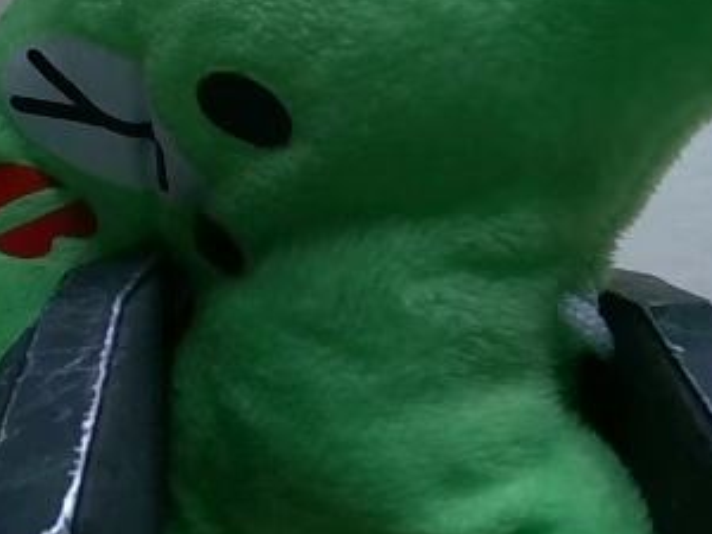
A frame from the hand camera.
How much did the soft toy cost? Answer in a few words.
Can't tell from the photo.
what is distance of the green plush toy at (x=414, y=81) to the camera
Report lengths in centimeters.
7.1
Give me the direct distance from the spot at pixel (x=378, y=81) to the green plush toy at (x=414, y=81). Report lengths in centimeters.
0.3
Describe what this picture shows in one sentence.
A fuzzy green plush toy with black oval eyes and a pale muzzle is seen close up between two dark, scuffed gripper jaws.
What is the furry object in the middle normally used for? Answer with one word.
Play
